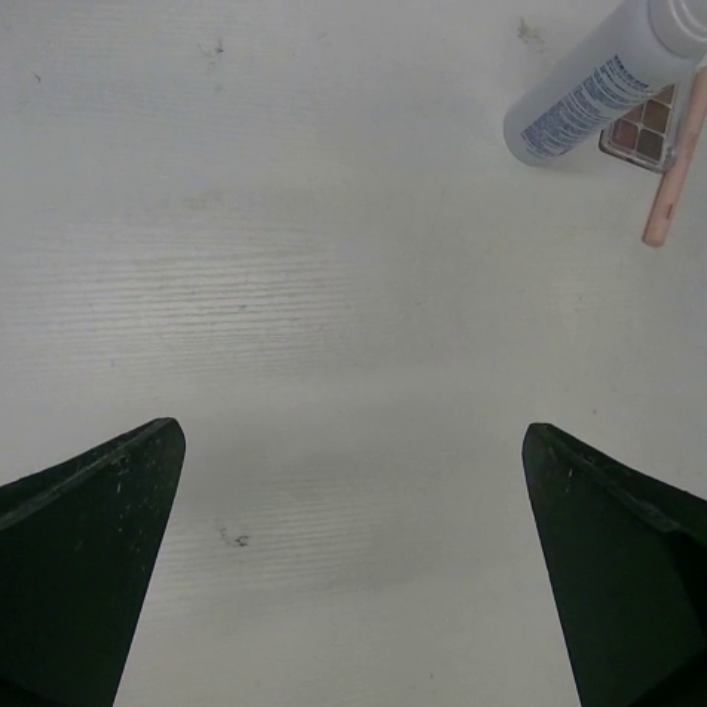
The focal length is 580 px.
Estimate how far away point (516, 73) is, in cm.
36.3
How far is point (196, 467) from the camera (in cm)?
31.8
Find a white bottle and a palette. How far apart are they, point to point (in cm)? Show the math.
White bottle: pixel (649, 43), depth ≈ 24.2 cm
Palette: pixel (642, 137), depth ≈ 37.9 cm
Offset across the image ≈ 6.2 cm
Depth offset = 37.9 - 24.2 = 13.7 cm
Total distance = sqrt(offset across the image^2 + depth offset^2) = sqrt(6.2^2 + 13.7^2) = 15.0 cm
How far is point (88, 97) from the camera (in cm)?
30.6
